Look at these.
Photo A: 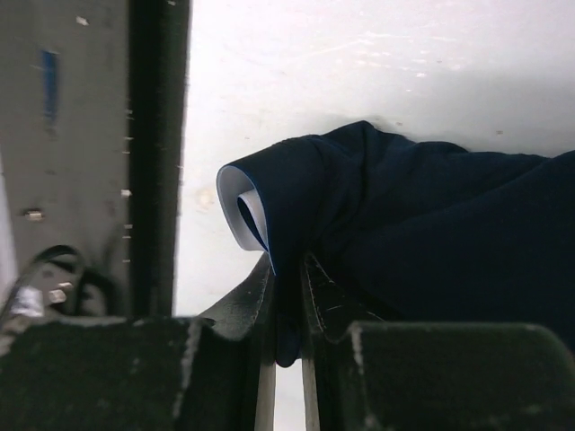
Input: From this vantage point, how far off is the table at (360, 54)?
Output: The camera is 5.2 in from the table at (360, 54).
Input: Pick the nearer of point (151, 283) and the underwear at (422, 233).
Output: the underwear at (422, 233)
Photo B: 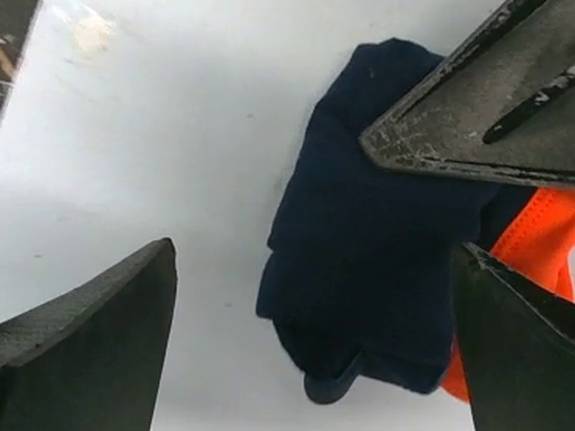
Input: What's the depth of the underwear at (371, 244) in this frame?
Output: Its depth is about 7.2 in.
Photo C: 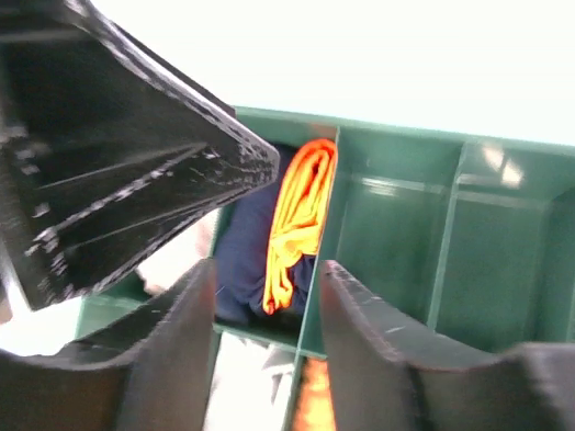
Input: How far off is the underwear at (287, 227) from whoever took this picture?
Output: 9.6 in from the camera.
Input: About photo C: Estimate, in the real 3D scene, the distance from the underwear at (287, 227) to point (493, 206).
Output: approx 5.3 in
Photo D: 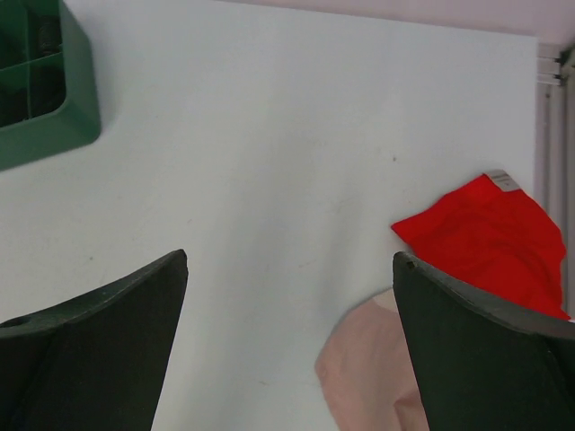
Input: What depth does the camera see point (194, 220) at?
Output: About 18.0 in from the camera.
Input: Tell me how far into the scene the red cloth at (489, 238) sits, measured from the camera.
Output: 14.6 in.
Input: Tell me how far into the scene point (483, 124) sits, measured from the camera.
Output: Roughly 18.5 in from the viewpoint.
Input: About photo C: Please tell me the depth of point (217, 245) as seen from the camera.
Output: I'd say 10.0 in.
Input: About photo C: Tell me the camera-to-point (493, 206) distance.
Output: I'd estimate 10.9 in.
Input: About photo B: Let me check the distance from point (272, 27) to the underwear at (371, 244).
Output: About 2.9 in apart.
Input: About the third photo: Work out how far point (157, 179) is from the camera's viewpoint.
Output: It's roughly 4.9 in from the lens.
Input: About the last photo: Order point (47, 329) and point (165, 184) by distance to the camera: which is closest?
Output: Point (47, 329), by the look of it.
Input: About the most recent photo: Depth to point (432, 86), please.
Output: Looks like 19.6 in.
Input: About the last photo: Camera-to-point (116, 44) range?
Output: Approximately 22.6 in.
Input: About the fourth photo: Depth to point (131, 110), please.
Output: It's 20.7 in away.
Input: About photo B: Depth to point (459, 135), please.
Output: That's 6.5 in.
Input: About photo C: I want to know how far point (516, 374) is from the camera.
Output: It's roughly 1.4 in from the lens.
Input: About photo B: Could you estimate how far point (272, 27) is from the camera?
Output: Its depth is about 7.5 in.
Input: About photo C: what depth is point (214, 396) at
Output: 10.9 in.
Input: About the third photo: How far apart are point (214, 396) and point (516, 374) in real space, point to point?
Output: Approximately 10.7 in.
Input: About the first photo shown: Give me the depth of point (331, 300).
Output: That's 3.6 in.
